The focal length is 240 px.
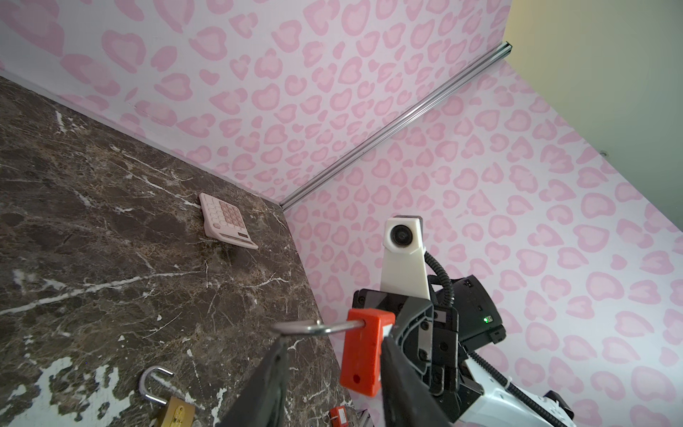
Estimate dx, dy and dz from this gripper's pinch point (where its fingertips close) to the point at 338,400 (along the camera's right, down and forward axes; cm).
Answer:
(1.9, 42.0, 54.8)

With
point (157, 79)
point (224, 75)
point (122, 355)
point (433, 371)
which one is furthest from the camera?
point (224, 75)

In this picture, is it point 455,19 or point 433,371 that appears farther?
point 455,19

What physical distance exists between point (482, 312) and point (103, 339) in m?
0.45

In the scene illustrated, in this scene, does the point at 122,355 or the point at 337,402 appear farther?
the point at 337,402

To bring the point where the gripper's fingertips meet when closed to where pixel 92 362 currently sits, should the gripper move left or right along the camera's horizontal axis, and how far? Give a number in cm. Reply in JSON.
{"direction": "left", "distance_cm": 27.3}

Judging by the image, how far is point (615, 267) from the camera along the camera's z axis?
61.6cm

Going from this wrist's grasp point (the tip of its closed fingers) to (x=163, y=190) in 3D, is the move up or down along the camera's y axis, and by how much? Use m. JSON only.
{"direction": "up", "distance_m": 0.093}

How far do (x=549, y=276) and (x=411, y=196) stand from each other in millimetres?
429

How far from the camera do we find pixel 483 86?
0.81 metres

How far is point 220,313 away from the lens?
45.7 centimetres

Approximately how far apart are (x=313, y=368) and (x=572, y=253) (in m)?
0.76

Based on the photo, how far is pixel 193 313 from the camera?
408mm

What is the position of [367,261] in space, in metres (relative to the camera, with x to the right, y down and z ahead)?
(0.125, 0.159, 0.852)

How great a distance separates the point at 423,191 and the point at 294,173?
463mm

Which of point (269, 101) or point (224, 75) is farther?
point (269, 101)

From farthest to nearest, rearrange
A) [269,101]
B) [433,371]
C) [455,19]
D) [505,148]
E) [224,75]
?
[505,148] → [455,19] → [269,101] → [224,75] → [433,371]

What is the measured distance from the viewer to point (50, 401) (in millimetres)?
232

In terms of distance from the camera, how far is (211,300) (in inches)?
17.81

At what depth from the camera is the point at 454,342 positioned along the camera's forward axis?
20.7cm

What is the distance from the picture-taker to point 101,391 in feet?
0.88

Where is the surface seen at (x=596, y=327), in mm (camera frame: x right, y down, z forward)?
(670, 271, 606)

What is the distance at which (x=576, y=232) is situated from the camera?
25.89 inches

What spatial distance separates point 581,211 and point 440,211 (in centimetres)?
35.7

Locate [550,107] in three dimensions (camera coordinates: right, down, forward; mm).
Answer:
(669, -303, 732)

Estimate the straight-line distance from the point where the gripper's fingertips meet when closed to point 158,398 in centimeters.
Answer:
34.2

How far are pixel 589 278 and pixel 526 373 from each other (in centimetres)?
28.7
